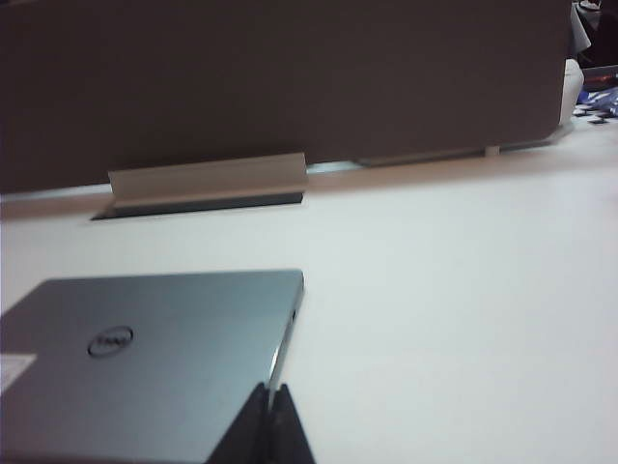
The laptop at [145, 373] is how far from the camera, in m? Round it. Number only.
0.36
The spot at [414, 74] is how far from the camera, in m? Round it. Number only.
0.70
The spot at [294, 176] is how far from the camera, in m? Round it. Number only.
0.78
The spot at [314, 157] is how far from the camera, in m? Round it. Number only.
0.79
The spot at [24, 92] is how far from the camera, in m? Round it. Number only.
0.79
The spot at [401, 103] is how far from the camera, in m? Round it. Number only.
0.73
